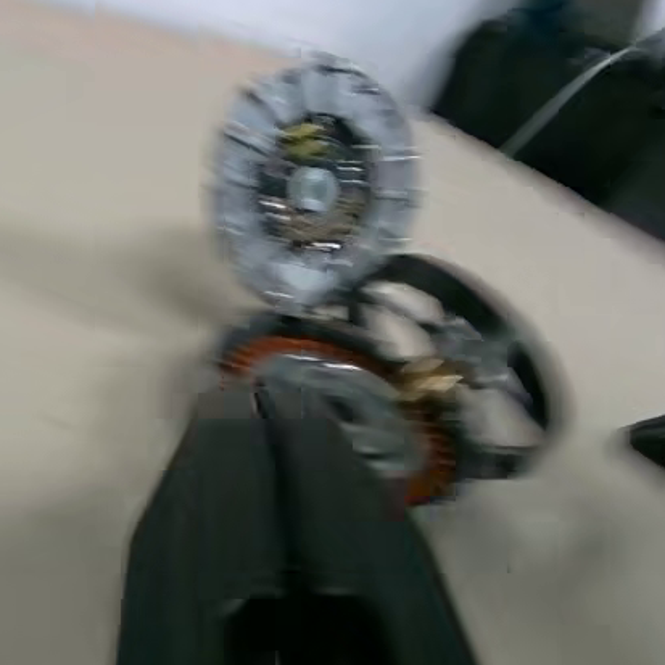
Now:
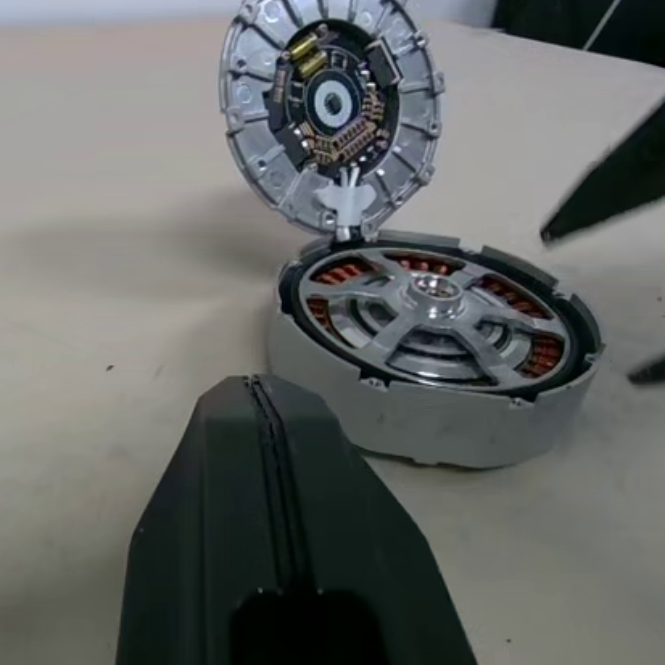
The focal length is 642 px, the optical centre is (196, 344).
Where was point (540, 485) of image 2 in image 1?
[489, 572]
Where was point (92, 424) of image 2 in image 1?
[93, 524]
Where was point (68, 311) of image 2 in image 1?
[16, 368]
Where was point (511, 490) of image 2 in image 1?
[471, 579]
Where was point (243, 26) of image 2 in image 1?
[251, 99]
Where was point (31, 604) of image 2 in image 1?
out of view
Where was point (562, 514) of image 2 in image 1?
[511, 601]
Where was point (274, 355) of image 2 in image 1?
hidden
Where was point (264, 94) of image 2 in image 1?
[257, 165]
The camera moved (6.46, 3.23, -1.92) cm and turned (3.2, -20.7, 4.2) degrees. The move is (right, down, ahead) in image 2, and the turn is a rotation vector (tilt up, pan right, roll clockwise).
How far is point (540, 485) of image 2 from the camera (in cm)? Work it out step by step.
Same point in image 1: (489, 572)
Lens distortion: small
Corrected for the turn = (489, 572) rotated by (-3.2, 20.7, -4.2) degrees = (883, 650)
Shift in x = 883 - 540 = 343 px
Pixels from centre = 883 - 196 = 687 px
Depth = (focal length * move right - pixels from centre * move ahead) / shift = (642 * 6.46 - 687 * (-1.92)) / 343 = (4147.32 - (-1319.04)) / 343 = 5466.36 / 343 = 15.9 cm
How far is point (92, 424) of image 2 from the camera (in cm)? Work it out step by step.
Same point in image 1: (93, 524)
Lens distortion: small
Corrected for the turn = (93, 524) rotated by (-3.2, 20.7, -4.2) degrees = (343, 565)
Shift in x = 343 - 92 = 251 px
Pixels from centre = 343 - 196 = 147 px
Depth = (focal length * move right - pixels from centre * move ahead) / shift = (642 * 6.46 - 147 * (-1.92)) / 251 = (4147.32 - (-282.24)) / 251 = 4429.56 / 251 = 17.6 cm
